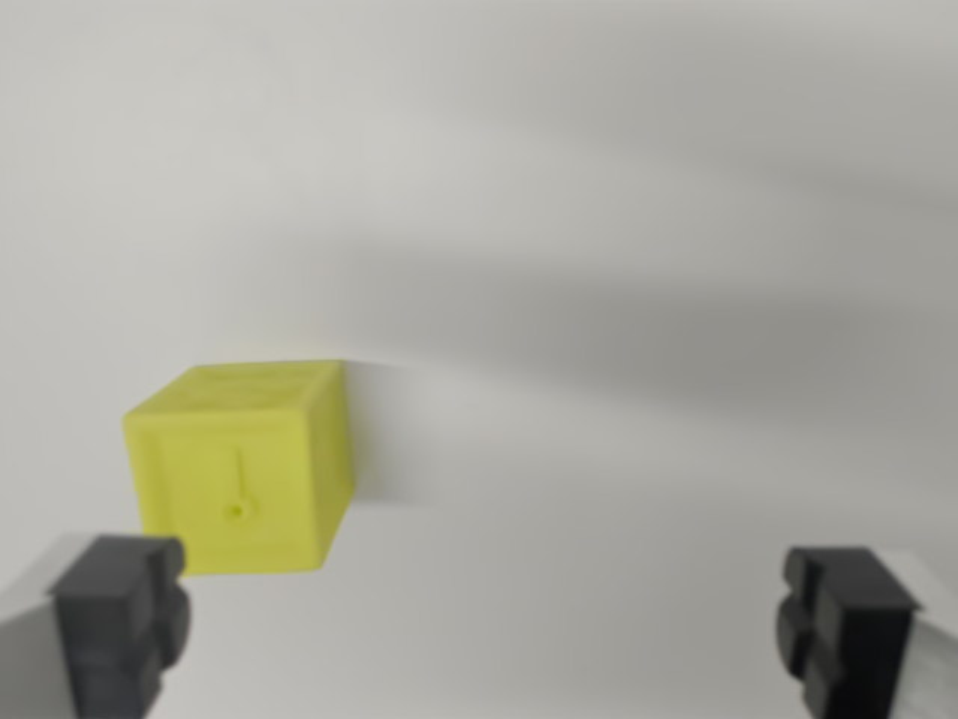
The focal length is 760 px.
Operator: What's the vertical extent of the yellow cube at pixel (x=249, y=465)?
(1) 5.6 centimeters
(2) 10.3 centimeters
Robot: 1
